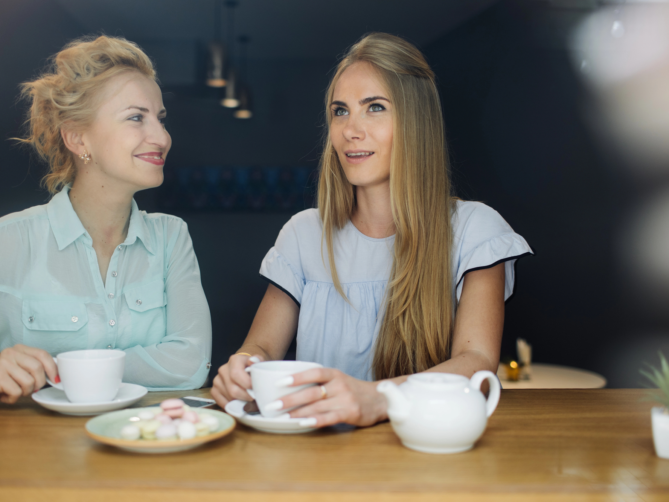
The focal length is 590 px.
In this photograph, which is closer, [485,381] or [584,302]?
[485,381]

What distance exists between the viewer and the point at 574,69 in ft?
12.6

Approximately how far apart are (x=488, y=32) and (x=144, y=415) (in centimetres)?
374

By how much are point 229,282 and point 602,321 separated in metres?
2.43

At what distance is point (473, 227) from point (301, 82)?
2.63m

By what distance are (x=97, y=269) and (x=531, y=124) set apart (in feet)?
10.6

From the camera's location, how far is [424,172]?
1.65m

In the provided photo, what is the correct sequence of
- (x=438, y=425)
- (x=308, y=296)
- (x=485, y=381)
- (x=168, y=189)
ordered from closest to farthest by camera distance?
1. (x=438, y=425)
2. (x=485, y=381)
3. (x=308, y=296)
4. (x=168, y=189)

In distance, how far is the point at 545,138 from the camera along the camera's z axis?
155 inches

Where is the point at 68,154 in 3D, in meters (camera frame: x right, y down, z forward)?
(-0.77, -0.28, 1.70)

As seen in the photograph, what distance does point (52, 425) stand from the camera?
96 centimetres

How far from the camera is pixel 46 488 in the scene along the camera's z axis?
71cm

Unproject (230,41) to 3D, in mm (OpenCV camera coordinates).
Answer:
(-668, -1347, 3787)

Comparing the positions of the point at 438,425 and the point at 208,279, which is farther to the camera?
the point at 208,279

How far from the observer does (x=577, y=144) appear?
386 centimetres

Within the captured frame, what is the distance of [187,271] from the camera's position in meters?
1.64

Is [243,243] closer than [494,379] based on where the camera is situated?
No

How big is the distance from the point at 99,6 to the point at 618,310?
3.66 metres

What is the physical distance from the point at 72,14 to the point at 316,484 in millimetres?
3403

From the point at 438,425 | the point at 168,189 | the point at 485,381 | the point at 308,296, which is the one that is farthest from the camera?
the point at 168,189

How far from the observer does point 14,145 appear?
2516 millimetres

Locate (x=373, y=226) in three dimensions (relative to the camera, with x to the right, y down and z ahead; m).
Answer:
(0.11, -0.07, 1.76)

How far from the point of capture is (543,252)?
13.2 feet
